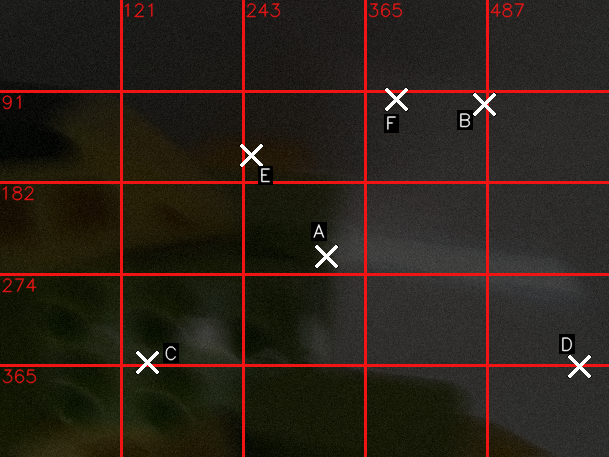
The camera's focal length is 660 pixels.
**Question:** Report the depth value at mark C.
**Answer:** 115 mm

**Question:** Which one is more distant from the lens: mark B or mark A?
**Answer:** Mark B

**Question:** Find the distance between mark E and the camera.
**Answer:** 192 mm

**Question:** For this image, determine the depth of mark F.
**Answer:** 198 mm

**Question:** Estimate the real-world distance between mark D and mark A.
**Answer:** 138 mm

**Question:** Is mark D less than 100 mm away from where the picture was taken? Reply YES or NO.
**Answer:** NO

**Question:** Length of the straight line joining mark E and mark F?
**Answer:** 47 mm

